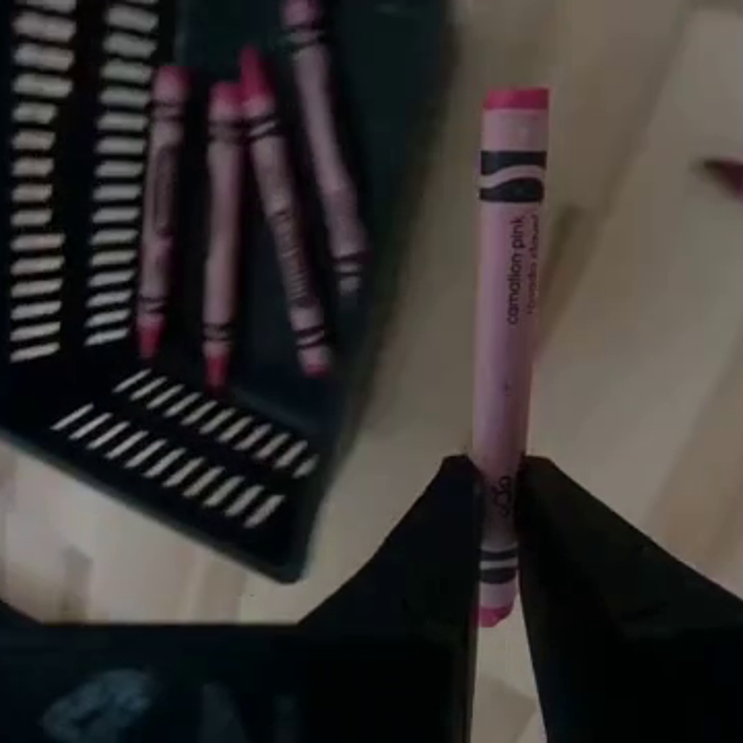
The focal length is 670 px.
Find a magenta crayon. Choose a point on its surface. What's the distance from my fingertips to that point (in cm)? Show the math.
Where the fingertips would meet: pixel (506, 495), depth ≈ 11.0 cm
Magenta crayon: pixel (259, 100), depth ≈ 18.3 cm
Forward = object depth - fingertip depth = 18.3 - 11.0 = 7.3 cm
Right of the fingertips ≈ -6.1 cm
Down from the fingertips ≈ -9.5 cm
Total distance = √(forward² + right² + down²) = √(7.3² + (-6.1)² + (-9.5)²) = 13.4 cm
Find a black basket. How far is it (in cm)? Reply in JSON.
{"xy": [217, 457], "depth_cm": 20.3}
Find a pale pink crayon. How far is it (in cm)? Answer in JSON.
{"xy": [337, 186], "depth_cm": 18.3}
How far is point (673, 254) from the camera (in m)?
0.17
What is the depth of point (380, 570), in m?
0.07
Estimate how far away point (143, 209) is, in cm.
20.9
